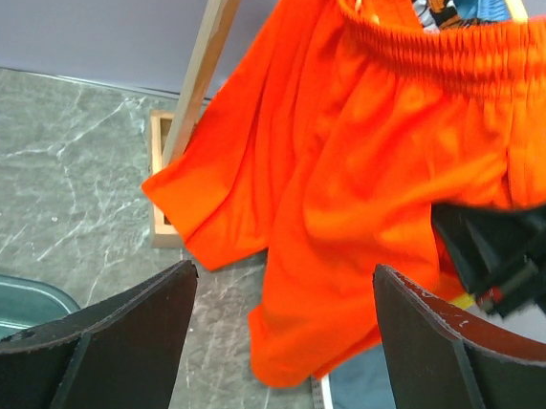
Input: Give the horizontal offset in the image from the fingertips to the gathered waistband at (510, 57). Give it in centimetres. No need to be exact.
Output: 14 cm to the right
Input: Tell me the along-axis distance from the gripper's tips to the gathered waistband at (510, 57). Give it in centimetres. No need to be exact.
Output: 15 cm
